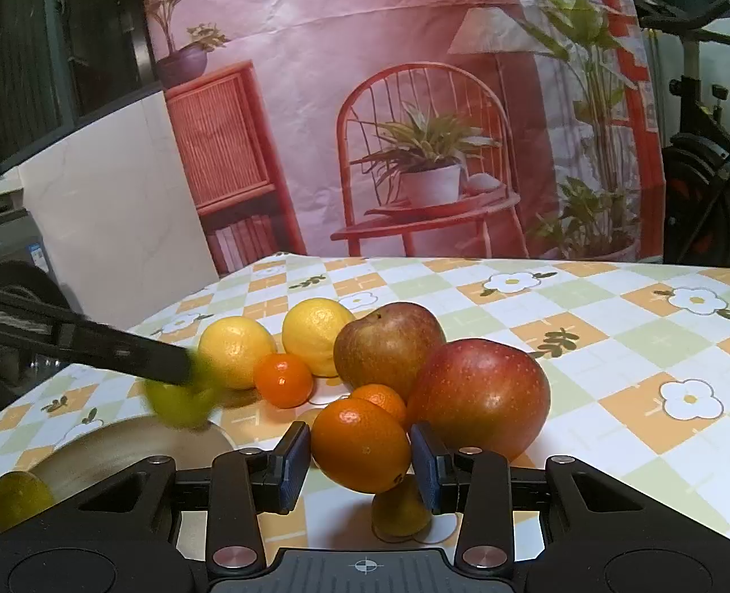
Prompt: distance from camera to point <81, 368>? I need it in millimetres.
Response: 444 mm.

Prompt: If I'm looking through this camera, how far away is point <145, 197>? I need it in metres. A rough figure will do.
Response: 1.13 m.

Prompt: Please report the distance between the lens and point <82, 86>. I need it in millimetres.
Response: 1120 mm.

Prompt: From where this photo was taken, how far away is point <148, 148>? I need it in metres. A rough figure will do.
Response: 1.09 m.

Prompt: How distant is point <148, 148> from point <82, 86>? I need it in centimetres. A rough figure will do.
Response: 48 cm.

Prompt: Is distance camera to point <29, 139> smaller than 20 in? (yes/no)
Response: No.

